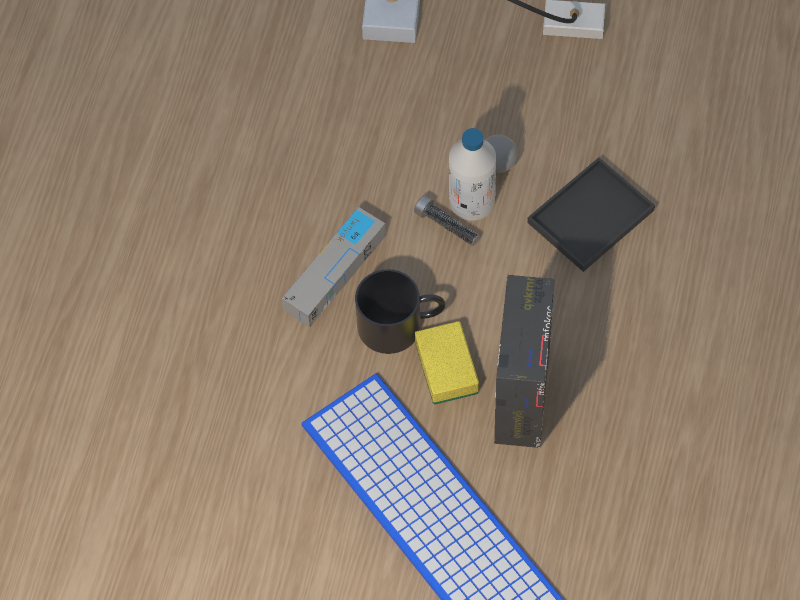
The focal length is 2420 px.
(1) For this image, is the box at (523,361) less than 6.5 metres away from the camera?
Solution: yes
(2) The bolt at (444,220) is how far from the camera, in m? Digits only.
Solution: 3.53
(3) Find the distance between the mug at (391,310) and the camera. In m, please. Digits only.
Solution: 3.49
(4) Give me the range from the camera to the sponge at (446,362). In m, please. Digits only.
Solution: 3.41
(5) How far away from the viewer does the spot at pixel (311,103) sit, in m? Digits only.
Solution: 3.66
